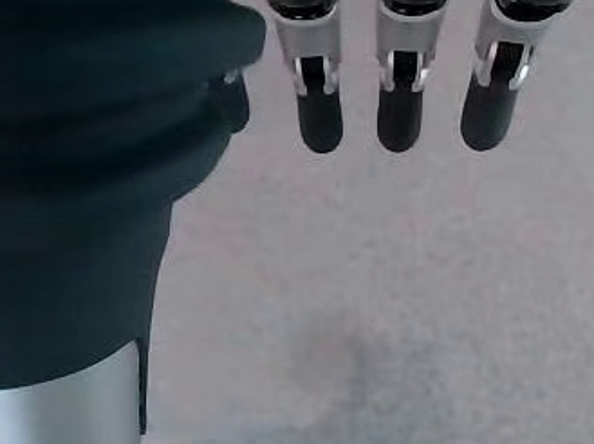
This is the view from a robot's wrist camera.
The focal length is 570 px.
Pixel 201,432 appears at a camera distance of 516 millimetres.
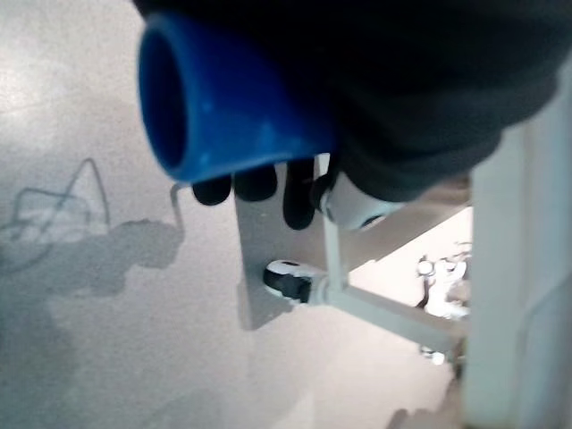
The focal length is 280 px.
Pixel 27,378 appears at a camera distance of 376 millimetres.
